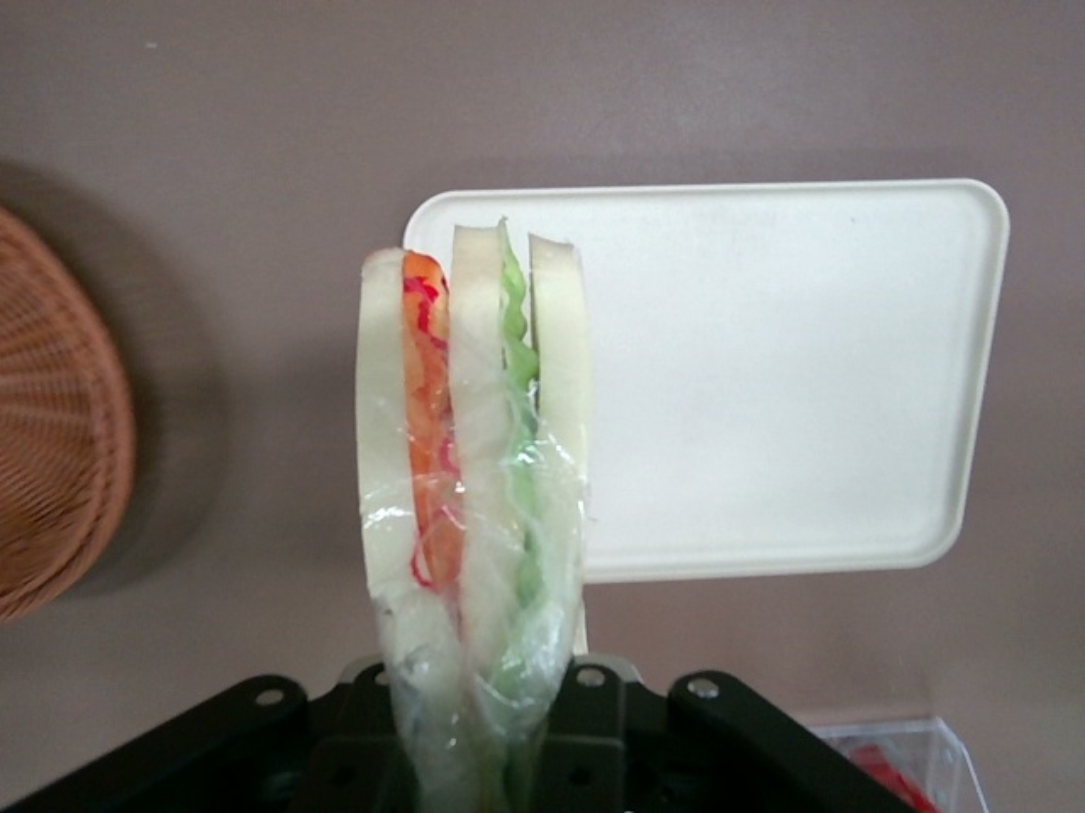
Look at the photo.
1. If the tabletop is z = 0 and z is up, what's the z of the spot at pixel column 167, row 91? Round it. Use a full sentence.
Measured up from the tabletop, the spot at pixel column 167, row 91 is at 0 centimetres.
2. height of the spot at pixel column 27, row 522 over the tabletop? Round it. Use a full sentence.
Relative to the tabletop, the height of the spot at pixel column 27, row 522 is 2 centimetres.
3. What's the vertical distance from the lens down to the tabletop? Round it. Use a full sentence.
The lens's height over the tabletop is 43 centimetres.
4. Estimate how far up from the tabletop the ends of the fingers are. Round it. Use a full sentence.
To bring its tips level with the tabletop, the hand must descend 28 centimetres.
